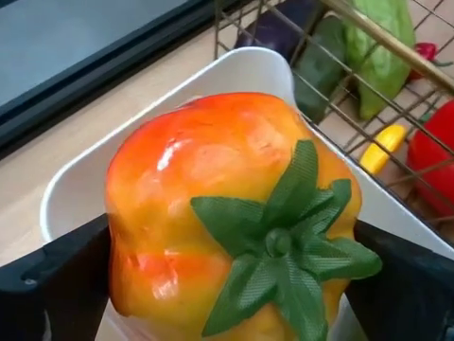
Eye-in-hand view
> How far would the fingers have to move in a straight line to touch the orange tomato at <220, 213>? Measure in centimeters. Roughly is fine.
~5 cm
